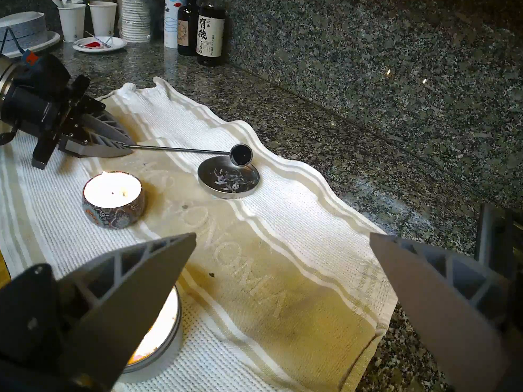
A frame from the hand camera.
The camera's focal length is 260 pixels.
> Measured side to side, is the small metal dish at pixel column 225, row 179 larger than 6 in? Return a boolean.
False
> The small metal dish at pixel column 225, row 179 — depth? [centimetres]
34.2 cm.
